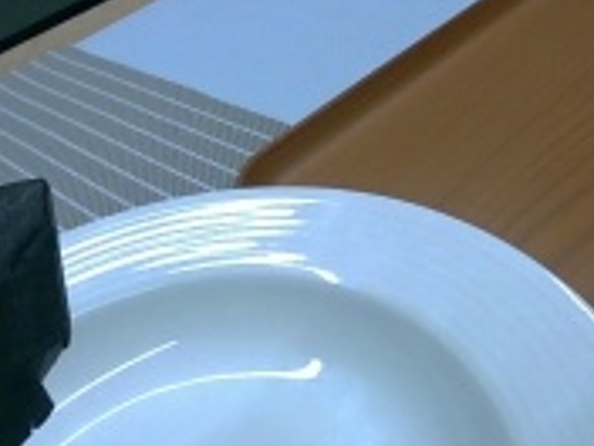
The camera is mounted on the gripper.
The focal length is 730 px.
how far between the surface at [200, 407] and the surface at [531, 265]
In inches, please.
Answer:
3.7
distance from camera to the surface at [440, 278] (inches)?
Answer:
7.2
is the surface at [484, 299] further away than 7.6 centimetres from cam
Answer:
Yes
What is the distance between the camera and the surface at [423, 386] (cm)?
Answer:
17.4
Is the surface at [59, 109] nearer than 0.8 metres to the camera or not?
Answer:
Yes
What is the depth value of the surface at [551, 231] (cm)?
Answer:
22.6
